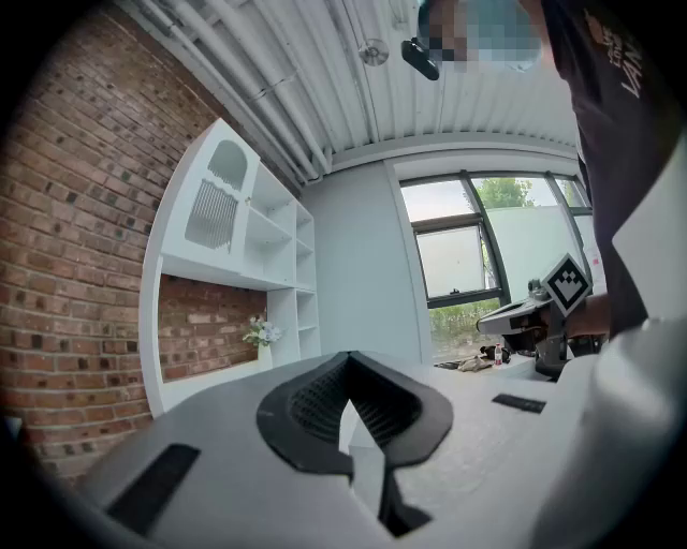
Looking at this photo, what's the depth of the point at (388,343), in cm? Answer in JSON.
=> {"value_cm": 131.9}
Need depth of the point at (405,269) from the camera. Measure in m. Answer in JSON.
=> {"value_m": 1.420}
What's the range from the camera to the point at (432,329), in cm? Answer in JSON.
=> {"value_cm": 164.4}
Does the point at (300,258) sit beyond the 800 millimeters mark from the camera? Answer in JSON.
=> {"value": true}
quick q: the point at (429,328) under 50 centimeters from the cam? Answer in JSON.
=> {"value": false}
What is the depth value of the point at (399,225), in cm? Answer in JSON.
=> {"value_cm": 151.6}
